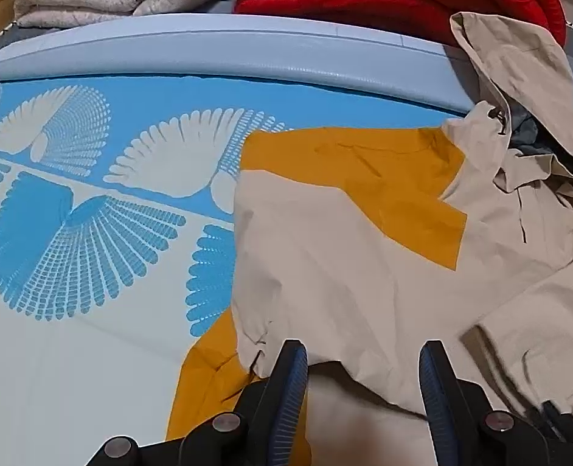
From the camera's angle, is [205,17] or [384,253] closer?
[384,253]

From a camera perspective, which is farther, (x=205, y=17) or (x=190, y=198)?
(x=205, y=17)

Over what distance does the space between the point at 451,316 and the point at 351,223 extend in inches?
4.54

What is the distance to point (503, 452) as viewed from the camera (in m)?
0.058

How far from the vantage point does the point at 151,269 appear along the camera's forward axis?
1.056 feet

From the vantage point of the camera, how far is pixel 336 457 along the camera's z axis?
0.229 metres

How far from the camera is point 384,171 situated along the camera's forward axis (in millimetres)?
366

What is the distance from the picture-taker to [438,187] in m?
0.342

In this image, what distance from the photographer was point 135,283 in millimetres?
315

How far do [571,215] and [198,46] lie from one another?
52.3 centimetres

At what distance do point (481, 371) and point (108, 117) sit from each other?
0.500 meters

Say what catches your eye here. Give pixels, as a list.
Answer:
- bed [31, 389]

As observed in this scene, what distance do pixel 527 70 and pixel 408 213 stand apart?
319mm

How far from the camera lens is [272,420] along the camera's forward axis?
8.3cm

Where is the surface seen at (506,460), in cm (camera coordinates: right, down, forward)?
(4.2, 4.6, 5.5)

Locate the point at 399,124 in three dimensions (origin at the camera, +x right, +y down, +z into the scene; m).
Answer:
(0.132, -0.133, 0.425)

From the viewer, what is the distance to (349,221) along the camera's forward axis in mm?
309

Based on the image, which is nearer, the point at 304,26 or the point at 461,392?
the point at 461,392
